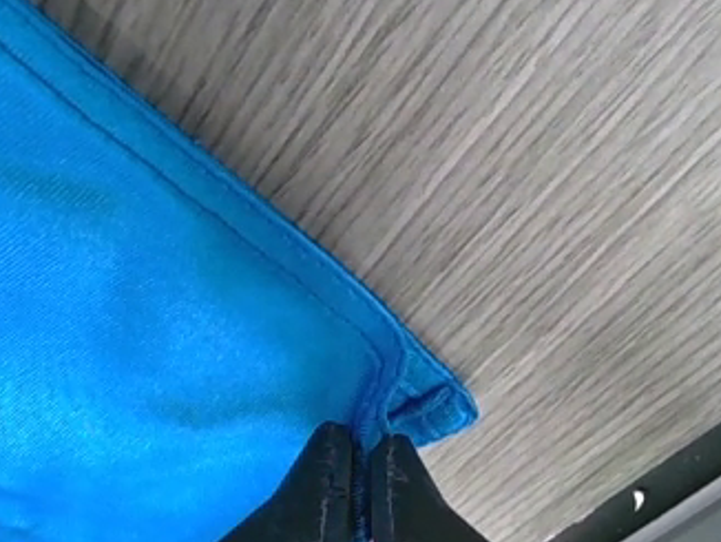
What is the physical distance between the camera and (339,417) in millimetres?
154

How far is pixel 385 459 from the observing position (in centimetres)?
12.8

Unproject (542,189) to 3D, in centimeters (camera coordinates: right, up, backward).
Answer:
(2.6, 1.2, -12.6)

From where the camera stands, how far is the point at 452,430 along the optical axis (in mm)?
156

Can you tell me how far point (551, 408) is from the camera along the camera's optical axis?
0.160 m

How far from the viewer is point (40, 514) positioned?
16.8cm

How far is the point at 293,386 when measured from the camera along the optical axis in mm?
148

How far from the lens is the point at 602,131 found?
121 mm

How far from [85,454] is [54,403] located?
0.014m

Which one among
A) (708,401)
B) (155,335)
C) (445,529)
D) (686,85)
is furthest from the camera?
(708,401)

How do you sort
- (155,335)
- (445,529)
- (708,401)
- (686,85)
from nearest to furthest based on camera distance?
(445,529)
(686,85)
(155,335)
(708,401)

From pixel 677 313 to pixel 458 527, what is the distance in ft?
0.226

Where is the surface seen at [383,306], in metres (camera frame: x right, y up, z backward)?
(0.004, -0.006, -0.135)

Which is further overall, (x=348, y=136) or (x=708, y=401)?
(x=708, y=401)

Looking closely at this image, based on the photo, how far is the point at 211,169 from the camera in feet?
0.386

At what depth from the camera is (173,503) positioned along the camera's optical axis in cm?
16.9

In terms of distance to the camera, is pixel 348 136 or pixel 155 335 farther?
pixel 155 335

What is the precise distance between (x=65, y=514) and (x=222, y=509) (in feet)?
0.101

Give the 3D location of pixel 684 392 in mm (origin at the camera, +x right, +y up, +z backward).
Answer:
(61, -23, -160)

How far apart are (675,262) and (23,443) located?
0.116 m

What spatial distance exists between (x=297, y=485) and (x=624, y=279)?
0.209ft

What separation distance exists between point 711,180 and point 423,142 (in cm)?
4.4

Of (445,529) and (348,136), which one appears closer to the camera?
(445,529)
